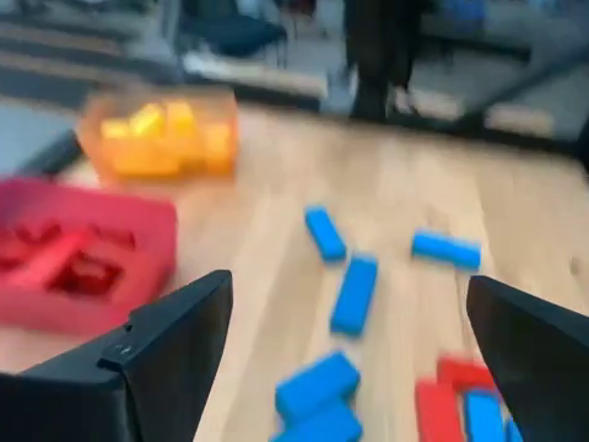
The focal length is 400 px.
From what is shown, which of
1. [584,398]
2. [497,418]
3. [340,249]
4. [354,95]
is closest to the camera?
[584,398]

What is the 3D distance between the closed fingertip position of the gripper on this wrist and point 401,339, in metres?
0.277

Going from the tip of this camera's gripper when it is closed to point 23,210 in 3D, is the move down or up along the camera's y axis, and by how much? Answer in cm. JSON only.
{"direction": "up", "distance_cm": 3.0}

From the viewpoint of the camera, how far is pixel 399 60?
0.605m

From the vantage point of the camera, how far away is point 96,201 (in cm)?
39.1

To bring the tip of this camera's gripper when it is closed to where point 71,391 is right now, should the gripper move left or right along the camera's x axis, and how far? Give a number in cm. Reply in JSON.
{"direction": "left", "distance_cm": 4.4}

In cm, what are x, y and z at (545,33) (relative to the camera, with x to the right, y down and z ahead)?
(65.9, -49.2, 100.0)

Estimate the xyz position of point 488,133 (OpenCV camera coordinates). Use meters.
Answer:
(0.333, -0.150, 0.660)

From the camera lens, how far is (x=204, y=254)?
1.399 ft

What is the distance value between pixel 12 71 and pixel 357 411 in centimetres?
307.6

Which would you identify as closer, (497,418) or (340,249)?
(497,418)

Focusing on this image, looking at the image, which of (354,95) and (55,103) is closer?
(354,95)

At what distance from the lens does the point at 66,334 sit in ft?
1.095

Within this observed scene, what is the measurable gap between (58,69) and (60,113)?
62.8 cm

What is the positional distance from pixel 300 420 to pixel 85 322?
180 millimetres

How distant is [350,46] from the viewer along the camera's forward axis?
1.946ft

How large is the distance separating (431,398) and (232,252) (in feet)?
0.784

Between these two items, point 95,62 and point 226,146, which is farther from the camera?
point 95,62

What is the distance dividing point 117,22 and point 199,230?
12.035ft

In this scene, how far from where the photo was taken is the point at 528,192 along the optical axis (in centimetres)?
55.6

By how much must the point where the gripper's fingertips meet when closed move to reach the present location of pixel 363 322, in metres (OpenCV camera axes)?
(0.046, 0.072, 0.248)

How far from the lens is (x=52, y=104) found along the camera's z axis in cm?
227.9

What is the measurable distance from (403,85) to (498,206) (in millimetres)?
294

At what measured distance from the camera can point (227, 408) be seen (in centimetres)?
30.5

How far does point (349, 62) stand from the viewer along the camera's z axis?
615 millimetres

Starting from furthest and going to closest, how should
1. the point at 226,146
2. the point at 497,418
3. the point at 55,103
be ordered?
the point at 55,103
the point at 226,146
the point at 497,418

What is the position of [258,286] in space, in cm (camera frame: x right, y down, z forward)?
(-3.5, 6.5, 39.6)
